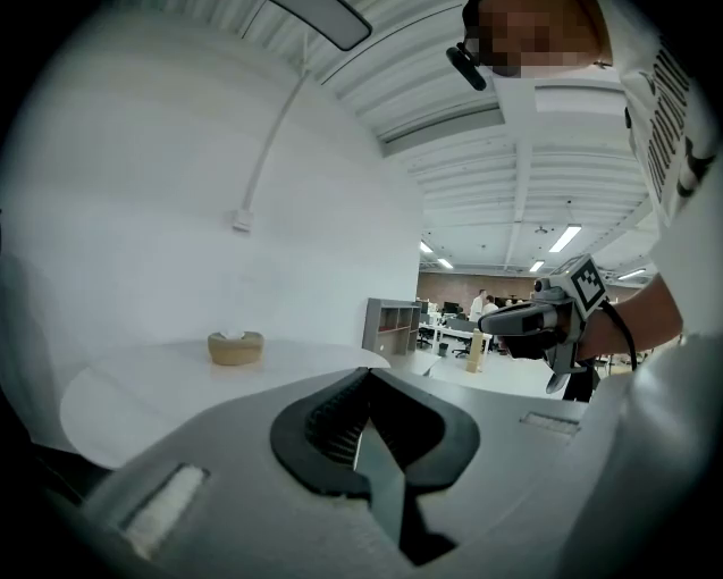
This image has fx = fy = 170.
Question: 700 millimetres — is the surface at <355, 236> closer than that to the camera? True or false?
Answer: false

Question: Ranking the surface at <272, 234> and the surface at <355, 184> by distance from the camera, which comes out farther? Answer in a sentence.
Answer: Between the surface at <272, 234> and the surface at <355, 184>, the greater distance from the camera belongs to the surface at <355, 184>.

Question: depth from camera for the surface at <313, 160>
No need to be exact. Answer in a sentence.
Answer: The surface at <313, 160> lies at roughly 904 millimetres from the camera.

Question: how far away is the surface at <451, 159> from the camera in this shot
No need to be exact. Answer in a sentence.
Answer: The surface at <451, 159> appears at a camera distance of 1411 millimetres.

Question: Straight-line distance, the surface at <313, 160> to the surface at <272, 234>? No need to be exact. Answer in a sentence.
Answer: The Euclidean distance from the surface at <313, 160> to the surface at <272, 234> measures 557 millimetres.

